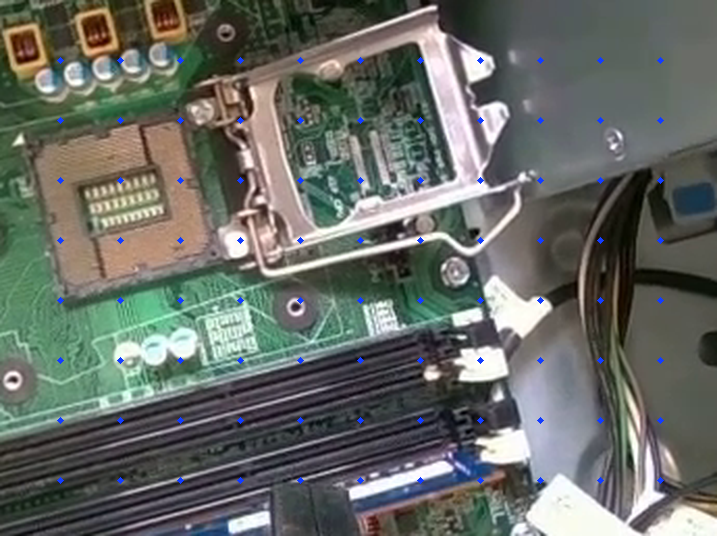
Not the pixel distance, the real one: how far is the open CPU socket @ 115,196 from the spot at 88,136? It's about 0.7 inches.
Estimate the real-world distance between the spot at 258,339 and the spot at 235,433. roughly 1.0 inches
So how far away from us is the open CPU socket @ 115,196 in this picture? 8.1 inches.
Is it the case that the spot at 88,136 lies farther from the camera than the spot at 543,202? no
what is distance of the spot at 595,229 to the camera Roughly 8.8 inches from the viewpoint.
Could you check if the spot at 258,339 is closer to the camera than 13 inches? yes
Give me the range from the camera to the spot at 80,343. That's 8.0 inches.
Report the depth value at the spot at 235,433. Depth: 8.1 inches.
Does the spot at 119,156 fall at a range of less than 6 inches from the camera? no
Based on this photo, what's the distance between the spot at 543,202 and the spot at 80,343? Just about 5.2 inches.
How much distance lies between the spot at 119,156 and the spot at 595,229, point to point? Just about 4.9 inches.
